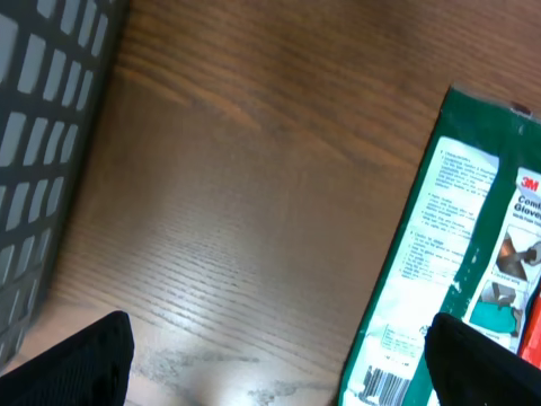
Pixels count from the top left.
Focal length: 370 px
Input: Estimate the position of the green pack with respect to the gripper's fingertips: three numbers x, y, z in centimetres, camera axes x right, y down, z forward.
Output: 17.5, -4.2, 19.5
